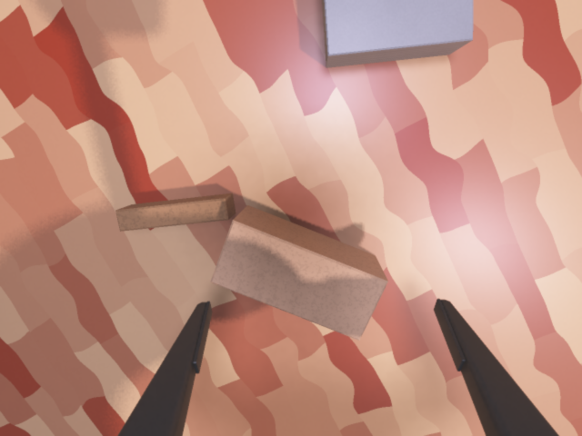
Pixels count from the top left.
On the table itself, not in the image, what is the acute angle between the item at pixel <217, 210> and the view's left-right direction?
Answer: About 7°.
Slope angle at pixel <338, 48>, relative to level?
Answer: About 2°.
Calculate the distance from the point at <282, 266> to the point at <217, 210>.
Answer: About 4.1cm.
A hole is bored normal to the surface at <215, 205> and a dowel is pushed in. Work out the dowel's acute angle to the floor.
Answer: About 88°.
